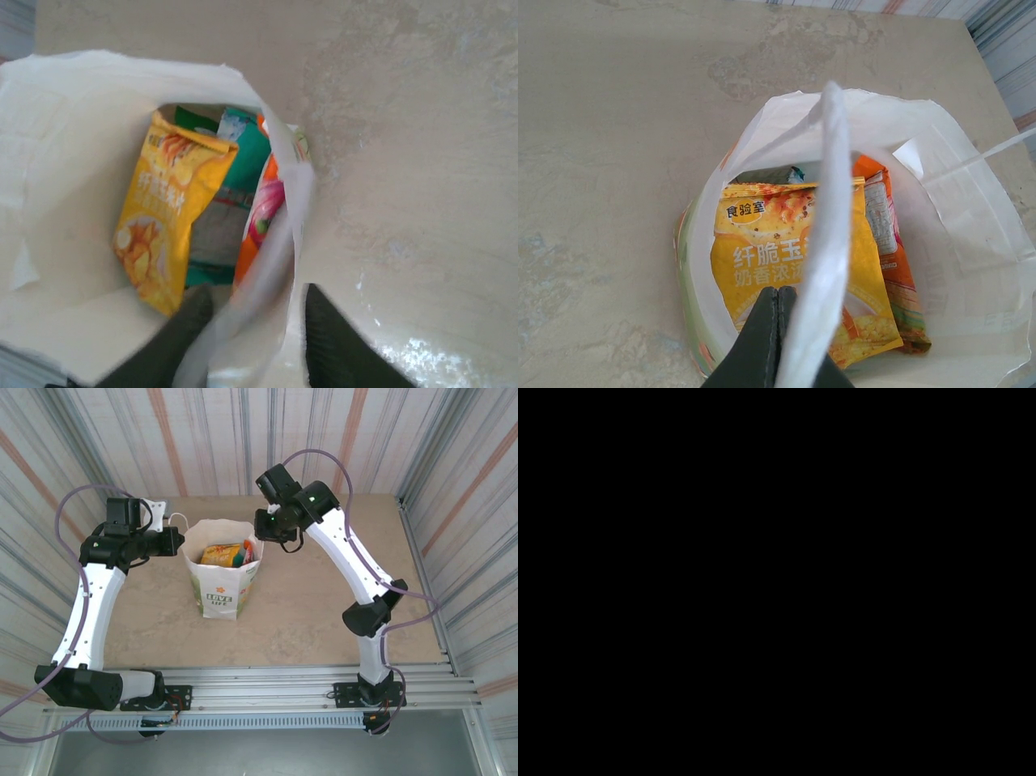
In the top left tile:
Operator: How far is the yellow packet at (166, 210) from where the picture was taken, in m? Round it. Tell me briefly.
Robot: Along the camera's viewing axis, the yellow packet at (166, 210) is 0.25m out.
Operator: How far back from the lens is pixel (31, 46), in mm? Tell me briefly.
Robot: The distance from the camera to pixel (31, 46) is 556mm.
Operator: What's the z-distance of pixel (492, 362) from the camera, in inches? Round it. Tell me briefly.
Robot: Pixel (492, 362) has a depth from the camera of 13in.
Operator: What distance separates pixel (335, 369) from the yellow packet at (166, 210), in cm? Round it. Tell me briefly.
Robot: The actual distance between pixel (335, 369) and the yellow packet at (166, 210) is close to 20cm.
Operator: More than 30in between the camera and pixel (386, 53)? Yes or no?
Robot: No.
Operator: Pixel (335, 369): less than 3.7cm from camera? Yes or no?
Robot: No.
